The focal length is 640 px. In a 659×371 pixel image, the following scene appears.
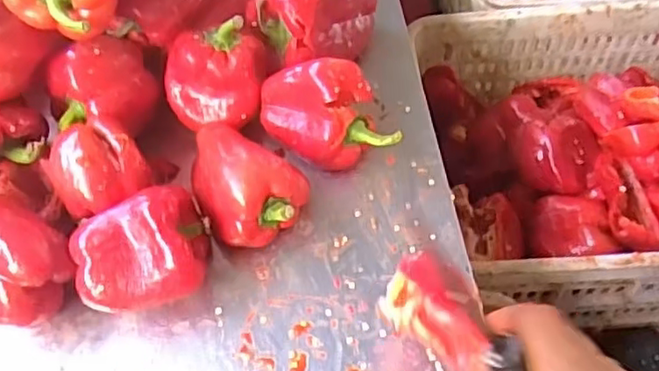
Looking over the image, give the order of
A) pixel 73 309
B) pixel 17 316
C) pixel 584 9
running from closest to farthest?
pixel 17 316
pixel 73 309
pixel 584 9

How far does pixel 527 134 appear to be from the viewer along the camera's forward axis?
0.73 meters

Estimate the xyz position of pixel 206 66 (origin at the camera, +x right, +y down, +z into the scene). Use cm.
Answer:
(-10.5, -10.2, 55.0)

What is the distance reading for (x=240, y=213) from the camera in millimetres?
491

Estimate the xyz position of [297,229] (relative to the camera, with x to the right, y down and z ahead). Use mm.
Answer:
(-27, 37, 544)

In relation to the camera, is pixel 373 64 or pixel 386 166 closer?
pixel 386 166

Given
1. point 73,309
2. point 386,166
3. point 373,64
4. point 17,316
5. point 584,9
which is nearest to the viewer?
point 17,316

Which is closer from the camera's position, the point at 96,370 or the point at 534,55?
the point at 96,370

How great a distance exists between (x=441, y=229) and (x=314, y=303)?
0.12 meters

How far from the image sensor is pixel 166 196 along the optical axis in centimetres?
48.7

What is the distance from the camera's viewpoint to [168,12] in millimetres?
555

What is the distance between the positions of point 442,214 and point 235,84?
211mm

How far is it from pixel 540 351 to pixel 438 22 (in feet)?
1.82

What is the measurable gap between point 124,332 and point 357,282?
186 mm

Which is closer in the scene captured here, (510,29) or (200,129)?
(200,129)

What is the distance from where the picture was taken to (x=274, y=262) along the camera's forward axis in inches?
20.87

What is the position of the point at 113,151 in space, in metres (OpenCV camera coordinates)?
(-0.169, -0.026, 0.504)

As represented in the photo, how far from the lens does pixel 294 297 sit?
1.676 feet

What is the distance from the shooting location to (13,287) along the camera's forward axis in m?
0.46

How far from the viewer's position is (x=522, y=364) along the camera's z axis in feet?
1.13

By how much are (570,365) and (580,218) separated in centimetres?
40.0

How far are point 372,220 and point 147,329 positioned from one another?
20.0 cm

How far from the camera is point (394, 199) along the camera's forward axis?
0.55m
